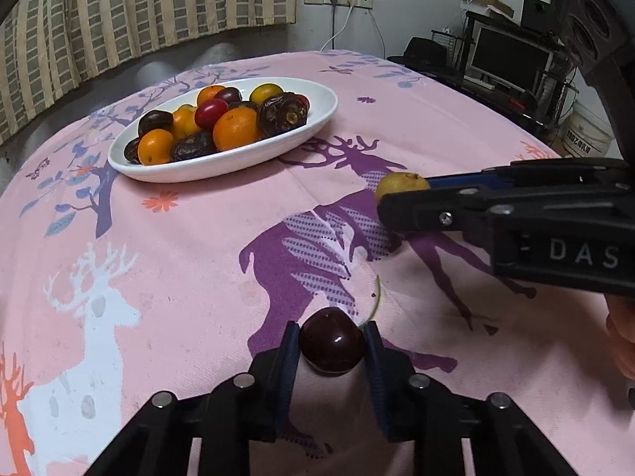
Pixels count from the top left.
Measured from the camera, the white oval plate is 26.7 cm away.
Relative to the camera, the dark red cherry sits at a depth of 10.3 cm.
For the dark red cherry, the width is 2.6 cm.
